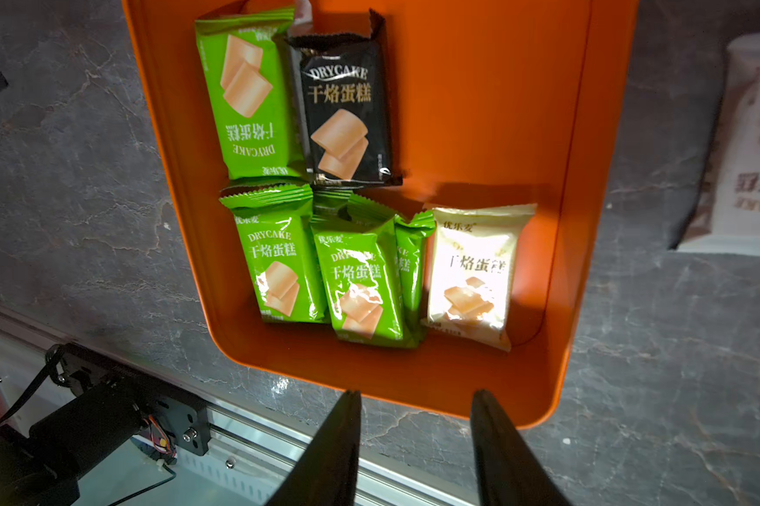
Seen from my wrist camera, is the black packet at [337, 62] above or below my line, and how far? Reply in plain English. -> Estimate: 9.7 centimetres up.
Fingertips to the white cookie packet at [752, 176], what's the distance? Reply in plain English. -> Approximately 15.8 centimetres.
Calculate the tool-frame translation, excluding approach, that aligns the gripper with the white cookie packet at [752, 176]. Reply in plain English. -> It's 13.6 centimetres right and 5.8 centimetres up.
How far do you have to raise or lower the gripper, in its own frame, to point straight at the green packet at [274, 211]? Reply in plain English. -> The gripper should go 2.9 centimetres up.
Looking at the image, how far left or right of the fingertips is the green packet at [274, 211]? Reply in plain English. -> 8.0 centimetres left, approximately.
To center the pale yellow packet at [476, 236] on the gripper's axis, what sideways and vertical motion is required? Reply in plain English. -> Move 3.2 centimetres right and 2.3 centimetres up.
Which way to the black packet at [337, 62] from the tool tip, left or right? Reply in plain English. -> For the black packet at [337, 62], it's left.
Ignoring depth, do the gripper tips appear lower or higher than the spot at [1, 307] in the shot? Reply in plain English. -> The gripper tips are lower in the shot.
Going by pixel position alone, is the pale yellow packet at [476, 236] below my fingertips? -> No.
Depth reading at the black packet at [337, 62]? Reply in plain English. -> Looks like 13.9 centimetres.
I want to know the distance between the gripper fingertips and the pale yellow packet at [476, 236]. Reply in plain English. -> Distance is 8.6 centimetres.
